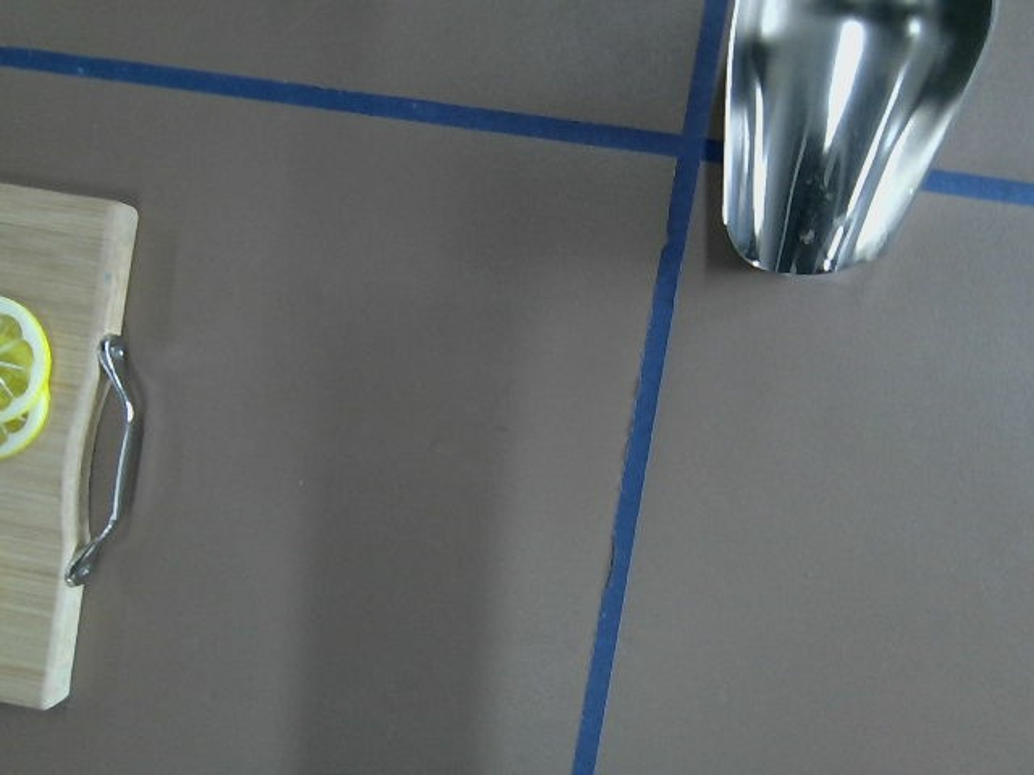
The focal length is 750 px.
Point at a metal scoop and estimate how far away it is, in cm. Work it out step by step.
Pixel: (840, 129)
Endpoints: (724, 138), (944, 138)
Span in the image = 944 - 724 = 220 px
Physical span ~ 9.1 cm
Depth = focal length * physical span / span in the image = 750 * 9.1 / 220 = 31.0 cm
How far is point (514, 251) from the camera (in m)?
0.34
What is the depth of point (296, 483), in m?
0.35
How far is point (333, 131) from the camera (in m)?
0.35
